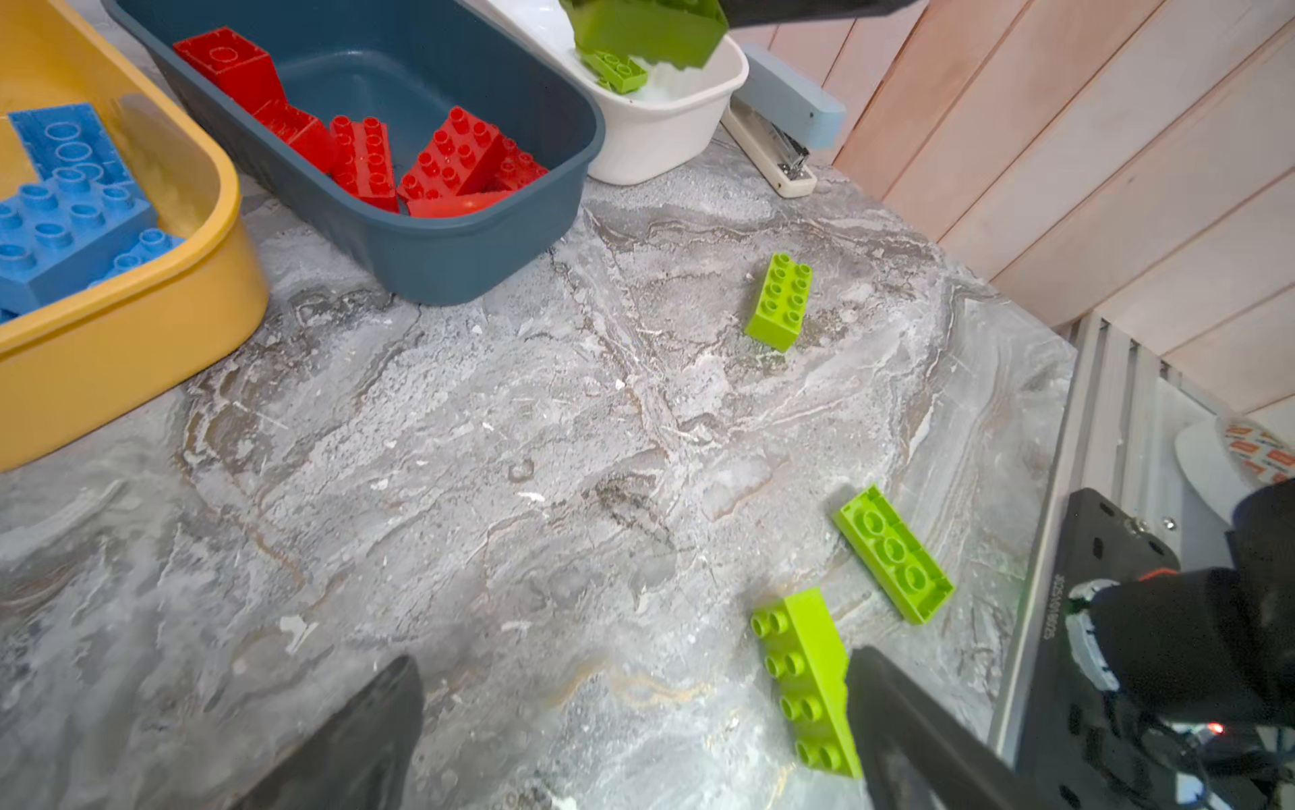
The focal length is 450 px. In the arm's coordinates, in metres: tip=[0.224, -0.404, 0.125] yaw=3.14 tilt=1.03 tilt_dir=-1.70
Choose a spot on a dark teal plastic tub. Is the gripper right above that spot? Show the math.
Dark teal plastic tub: pixel (393, 60)
Spot straight below the gripper: (571, 699)
Gap right in the image ≈ -0.161 m
Gap up in the image ≈ 0.386 m
Image right, in the arm's axes = (cos(yaw), sin(yaw)) = (cos(3.14), sin(3.14)) = (-1.000, 0.002)
Image up, in the arm's axes = (-sin(yaw), cos(yaw)) = (-0.002, -1.000)
Move = gap right × image right + gap up × image up = -0.161 × (-1.000, 0.002) + 0.386 × (-0.002, -1.000) = (0.160, -0.386) m
Target = tip + move = (0.224, -0.404) + (0.160, -0.386) = (0.384, -0.790) m
Distance to move = √(0.160² + (-0.386)²) = 0.418 m
Lined up (within 0.02 m)? 0.418 ≥ 0.02, so no
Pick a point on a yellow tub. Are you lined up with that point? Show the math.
Yellow tub: pixel (96, 352)
Spot straight below the gripper: (571, 699)
Gap right in the image ≈ -0.184 m
Gap up in the image ≈ 0.101 m
Image right, in the arm's axes = (cos(yaw), sin(yaw)) = (cos(3.14), sin(3.14)) = (-1.000, 0.002)
Image up, in the arm's axes = (-sin(yaw), cos(yaw)) = (-0.002, -1.000)
Move = gap right × image right + gap up × image up = -0.184 × (-1.000, 0.002) + 0.101 × (-0.002, -1.000) = (0.184, -0.101) m
Target = tip + move = (0.224, -0.404) + (0.184, -0.101) = (0.408, -0.505) m
Distance to move = √(0.184² + (-0.101)²) = 0.210 m
Lined up (within 0.02 m)? 0.210 ≥ 0.02, so no
